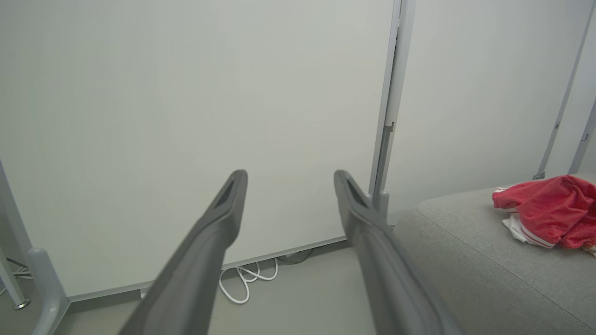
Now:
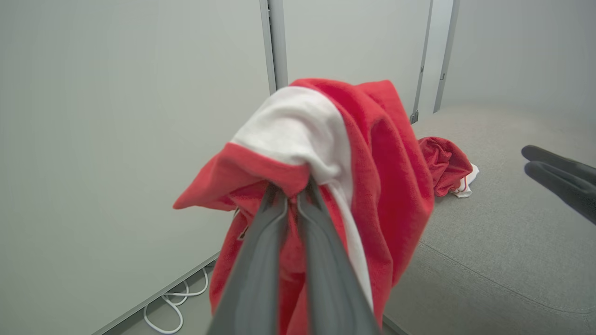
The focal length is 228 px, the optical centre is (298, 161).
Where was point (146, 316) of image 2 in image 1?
[220, 280]
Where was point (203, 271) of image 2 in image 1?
[275, 260]
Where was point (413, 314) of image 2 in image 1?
out of view
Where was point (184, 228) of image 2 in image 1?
[274, 213]
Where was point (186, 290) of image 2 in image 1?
[257, 272]
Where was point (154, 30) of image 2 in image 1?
[303, 45]
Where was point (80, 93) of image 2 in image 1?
[242, 82]
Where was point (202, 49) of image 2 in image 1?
[334, 65]
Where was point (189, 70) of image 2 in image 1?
[319, 80]
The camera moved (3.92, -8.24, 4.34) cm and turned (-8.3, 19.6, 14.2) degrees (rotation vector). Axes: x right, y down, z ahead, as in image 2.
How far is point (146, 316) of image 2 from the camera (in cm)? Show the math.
In image 1: (220, 280)
Lens distortion: too large to triangulate
Depth ≈ 63.0 cm
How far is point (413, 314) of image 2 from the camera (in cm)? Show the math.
In image 1: out of view, so can't triangulate
Depth ≈ 42.5 cm
